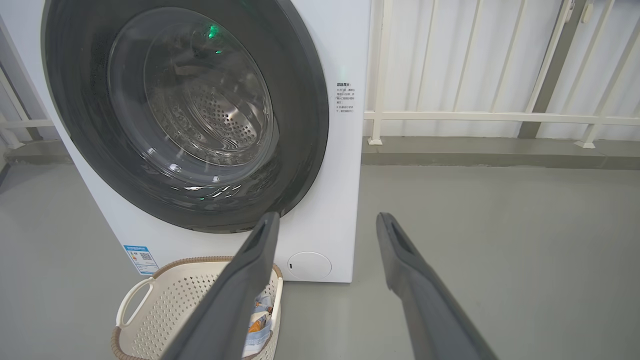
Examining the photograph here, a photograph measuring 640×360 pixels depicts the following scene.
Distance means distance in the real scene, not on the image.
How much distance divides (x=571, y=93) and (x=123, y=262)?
75.64 inches

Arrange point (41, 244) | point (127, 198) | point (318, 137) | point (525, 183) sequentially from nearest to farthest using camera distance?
point (318, 137) < point (127, 198) < point (41, 244) < point (525, 183)

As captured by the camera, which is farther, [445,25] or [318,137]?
[445,25]

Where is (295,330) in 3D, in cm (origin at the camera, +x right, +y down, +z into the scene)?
(-4.9, 33.4, 53.9)

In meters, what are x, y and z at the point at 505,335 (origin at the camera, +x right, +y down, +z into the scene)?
(0.403, 0.335, 0.507)

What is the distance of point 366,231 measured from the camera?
2.659 ft

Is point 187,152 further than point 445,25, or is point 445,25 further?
point 445,25

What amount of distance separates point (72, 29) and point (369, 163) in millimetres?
1105

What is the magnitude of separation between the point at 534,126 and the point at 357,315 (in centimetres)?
144.3

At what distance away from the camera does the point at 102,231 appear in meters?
0.847

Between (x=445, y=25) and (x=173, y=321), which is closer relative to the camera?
(x=173, y=321)

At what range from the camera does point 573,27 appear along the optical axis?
1.003 metres

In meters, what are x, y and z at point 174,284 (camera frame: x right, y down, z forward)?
(-0.323, 0.238, 0.550)

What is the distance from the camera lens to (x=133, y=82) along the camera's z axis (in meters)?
0.428

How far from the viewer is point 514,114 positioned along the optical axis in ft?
3.884

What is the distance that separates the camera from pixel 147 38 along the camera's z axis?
0.389 meters

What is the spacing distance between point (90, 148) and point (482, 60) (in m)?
1.454

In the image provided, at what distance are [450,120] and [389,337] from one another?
1076 mm

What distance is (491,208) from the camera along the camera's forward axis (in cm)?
90.2

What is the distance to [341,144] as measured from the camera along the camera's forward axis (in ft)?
1.421

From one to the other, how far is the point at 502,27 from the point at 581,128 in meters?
0.757

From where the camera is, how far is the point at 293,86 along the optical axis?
361 mm

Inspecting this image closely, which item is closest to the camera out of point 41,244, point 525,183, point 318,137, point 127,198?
point 318,137
